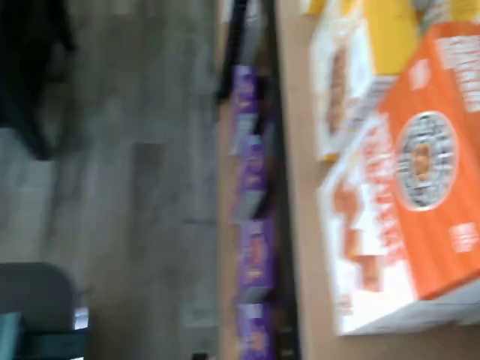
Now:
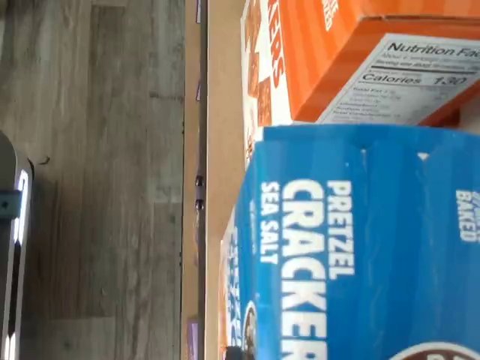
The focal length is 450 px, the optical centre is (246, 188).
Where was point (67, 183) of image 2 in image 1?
[106, 311]
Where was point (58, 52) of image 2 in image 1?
[103, 186]
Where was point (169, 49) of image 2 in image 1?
[202, 180]
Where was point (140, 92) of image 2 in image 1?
[176, 220]
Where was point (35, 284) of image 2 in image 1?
out of view
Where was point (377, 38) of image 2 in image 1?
out of view
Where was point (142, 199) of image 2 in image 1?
[178, 325]
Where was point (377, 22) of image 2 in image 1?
out of view
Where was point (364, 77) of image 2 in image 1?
out of view
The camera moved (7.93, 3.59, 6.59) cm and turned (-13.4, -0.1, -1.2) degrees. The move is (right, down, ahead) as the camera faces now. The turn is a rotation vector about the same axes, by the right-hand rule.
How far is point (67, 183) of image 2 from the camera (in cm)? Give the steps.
In image 1: (106, 311)
Lens distortion: small
With the camera's turn undone = (106, 311) rotated by (13.4, 0.1, 1.2) degrees = (110, 200)
Parallax in x = 110 - 67 = 43 px
Pixels from centre = 110 - 246 = -136 px
Depth = (focal length · move right - pixels from centre · move ahead) / parallax = (450 · 7.93 - (-136) · 6.59) / 43 = (3568.5 - (-896.24)) / 43 = 4464.74 / 43 = 103.8 cm
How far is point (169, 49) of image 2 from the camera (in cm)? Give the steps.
In image 1: (202, 180)
Lens distortion: small
With the camera's turn undone = (202, 180) rotated by (13.4, 0.1, 1.2) degrees = (203, 71)
Parallax in x = 203 - 169 = 34 px
Pixels from centre = 203 - 246 = -43 px
Depth = (focal length · move right - pixels from centre · move ahead) / parallax = (450 · 7.93 - (-43) · 6.59) / 34 = (3568.5 - (-283.37)) / 34 = 3851.87 / 34 = 113.3 cm
